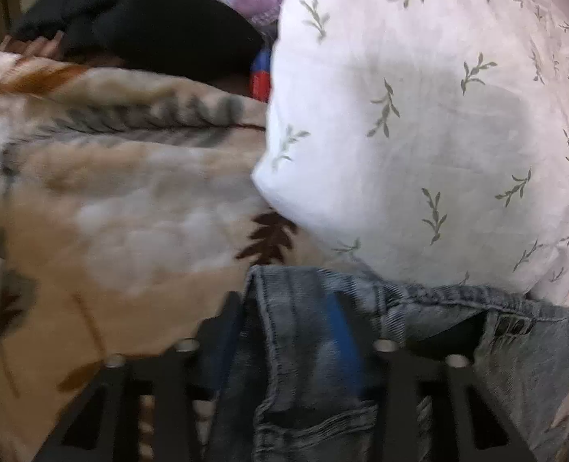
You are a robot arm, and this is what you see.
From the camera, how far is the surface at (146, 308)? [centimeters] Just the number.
10.9
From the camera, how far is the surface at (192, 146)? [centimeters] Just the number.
13.5
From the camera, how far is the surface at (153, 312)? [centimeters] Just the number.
10.9
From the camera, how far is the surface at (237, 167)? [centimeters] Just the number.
14.4
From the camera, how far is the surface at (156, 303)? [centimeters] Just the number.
11.1
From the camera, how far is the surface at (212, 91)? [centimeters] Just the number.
14.0
